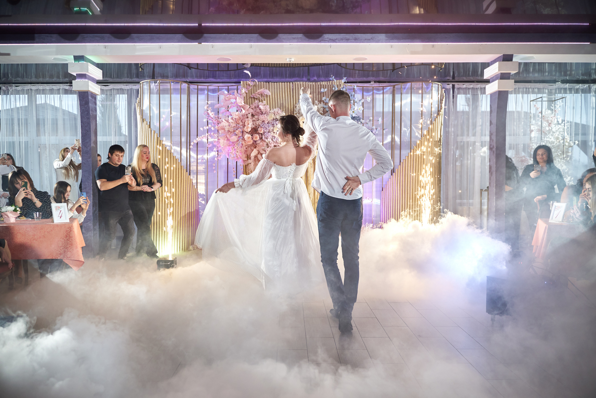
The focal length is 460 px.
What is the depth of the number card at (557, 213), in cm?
436.0
